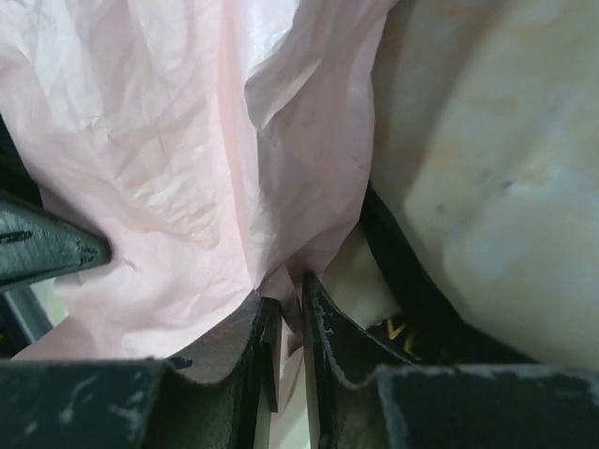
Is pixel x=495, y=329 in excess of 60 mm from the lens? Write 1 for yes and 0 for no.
1
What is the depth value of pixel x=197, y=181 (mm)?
182 mm
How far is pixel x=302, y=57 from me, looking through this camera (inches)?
4.3 in
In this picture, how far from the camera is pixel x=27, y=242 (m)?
0.191 m
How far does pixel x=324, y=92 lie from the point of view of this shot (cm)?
12.0 cm
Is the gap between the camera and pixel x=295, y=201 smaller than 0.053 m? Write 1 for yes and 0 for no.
0
